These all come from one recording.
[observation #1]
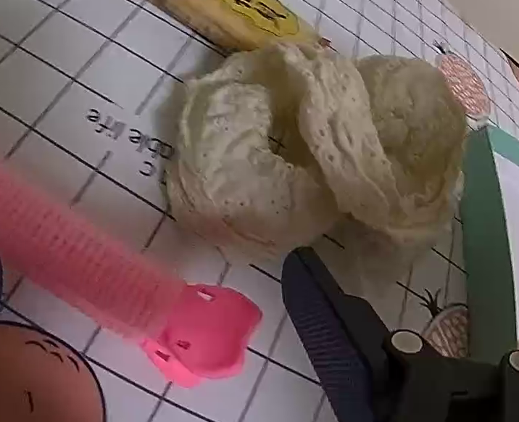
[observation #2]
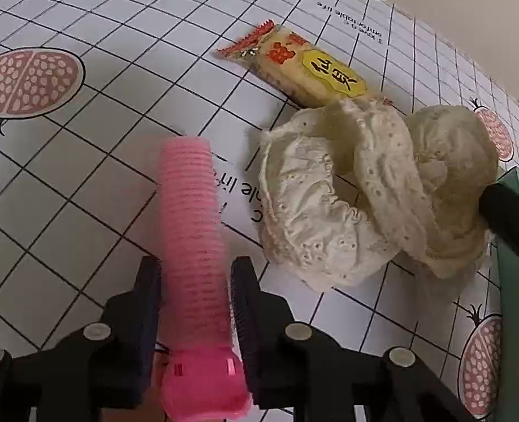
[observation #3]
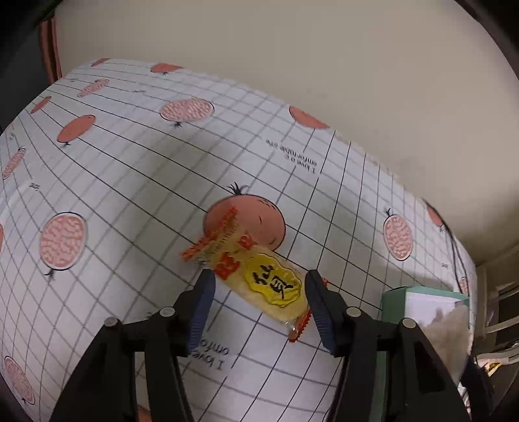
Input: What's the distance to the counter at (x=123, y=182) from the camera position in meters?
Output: About 0.157 m.
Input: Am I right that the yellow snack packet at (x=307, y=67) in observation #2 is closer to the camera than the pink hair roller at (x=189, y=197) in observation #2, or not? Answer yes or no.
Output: No.
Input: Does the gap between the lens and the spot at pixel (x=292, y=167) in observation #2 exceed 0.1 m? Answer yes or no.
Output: Yes.
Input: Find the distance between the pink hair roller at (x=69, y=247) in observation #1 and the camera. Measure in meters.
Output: The camera is 0.116 m from the pink hair roller at (x=69, y=247) in observation #1.
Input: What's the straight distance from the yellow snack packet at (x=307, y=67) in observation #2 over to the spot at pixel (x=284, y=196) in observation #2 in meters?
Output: It comes to 0.081 m.
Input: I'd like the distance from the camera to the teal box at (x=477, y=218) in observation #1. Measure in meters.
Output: 0.229 m, roughly.
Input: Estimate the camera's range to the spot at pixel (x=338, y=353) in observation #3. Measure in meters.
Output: 0.062 m from the camera.
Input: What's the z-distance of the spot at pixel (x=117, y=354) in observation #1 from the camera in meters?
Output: Around 0.130 m.
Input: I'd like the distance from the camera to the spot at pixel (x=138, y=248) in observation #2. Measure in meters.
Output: The depth is 0.134 m.
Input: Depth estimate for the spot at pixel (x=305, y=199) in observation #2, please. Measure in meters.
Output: Depth: 0.143 m.
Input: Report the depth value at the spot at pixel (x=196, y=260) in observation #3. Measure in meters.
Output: Somewhere near 0.145 m.
